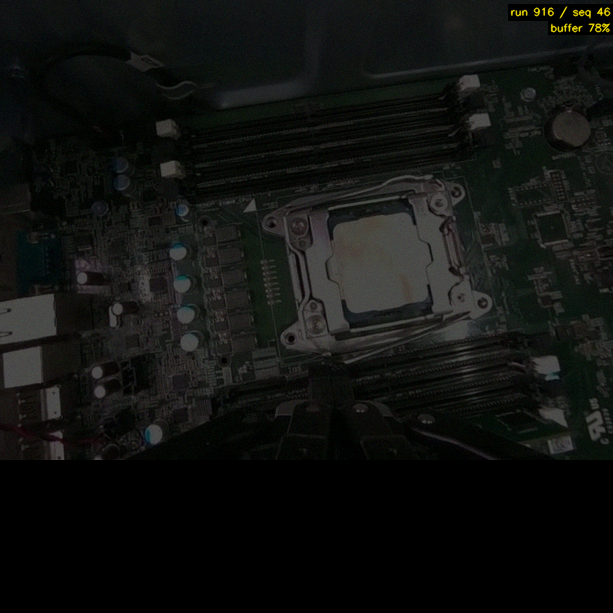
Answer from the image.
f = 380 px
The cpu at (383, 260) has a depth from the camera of 17.8 cm.
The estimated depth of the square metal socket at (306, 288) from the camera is 17.8 cm.
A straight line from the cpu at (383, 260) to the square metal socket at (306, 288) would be 3.8 cm long.
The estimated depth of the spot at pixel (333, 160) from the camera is 19.3 cm.
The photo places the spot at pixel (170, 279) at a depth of 18.1 cm.
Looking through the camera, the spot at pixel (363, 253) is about 17.8 cm away.
